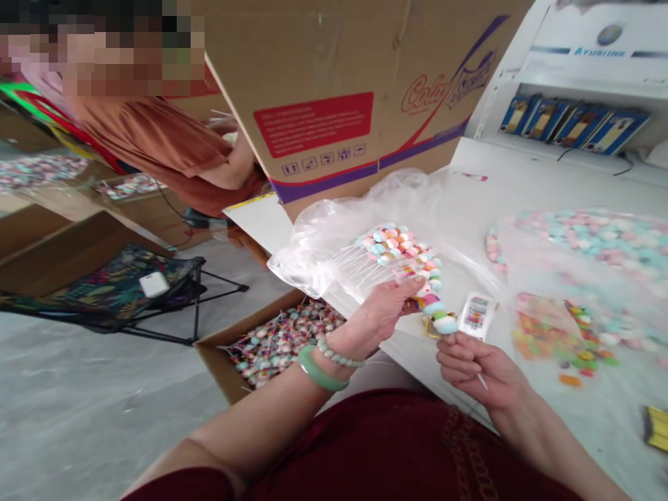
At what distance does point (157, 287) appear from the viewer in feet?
3.359

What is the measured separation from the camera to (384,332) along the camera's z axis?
264mm

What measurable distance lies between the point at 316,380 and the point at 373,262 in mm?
297

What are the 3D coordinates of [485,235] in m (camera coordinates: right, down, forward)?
(0.396, -0.055, 0.514)

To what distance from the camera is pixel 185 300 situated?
96.5cm

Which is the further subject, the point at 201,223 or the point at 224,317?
the point at 224,317

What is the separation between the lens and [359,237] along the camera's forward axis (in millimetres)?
552

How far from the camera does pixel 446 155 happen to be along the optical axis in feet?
2.338

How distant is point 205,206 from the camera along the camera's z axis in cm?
98.2

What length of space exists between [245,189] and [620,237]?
1.099 metres

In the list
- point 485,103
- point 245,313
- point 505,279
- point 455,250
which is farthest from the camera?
point 245,313

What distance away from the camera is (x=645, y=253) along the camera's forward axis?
0.953ft

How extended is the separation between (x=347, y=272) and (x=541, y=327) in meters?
0.404

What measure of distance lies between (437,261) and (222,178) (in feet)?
2.452

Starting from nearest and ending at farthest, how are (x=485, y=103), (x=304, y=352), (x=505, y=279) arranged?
(x=304, y=352)
(x=505, y=279)
(x=485, y=103)

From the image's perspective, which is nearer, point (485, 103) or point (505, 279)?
point (505, 279)

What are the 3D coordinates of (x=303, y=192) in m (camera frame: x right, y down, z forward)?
(-0.062, -0.172, 0.529)

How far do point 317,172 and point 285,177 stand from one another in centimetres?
7.1

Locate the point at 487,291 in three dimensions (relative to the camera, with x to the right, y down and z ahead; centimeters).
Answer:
(31.1, 11.4, 39.8)

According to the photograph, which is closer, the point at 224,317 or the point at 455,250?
the point at 455,250

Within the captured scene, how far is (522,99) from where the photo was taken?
2.760ft

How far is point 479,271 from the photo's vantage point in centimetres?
39.9

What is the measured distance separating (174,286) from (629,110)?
1918mm
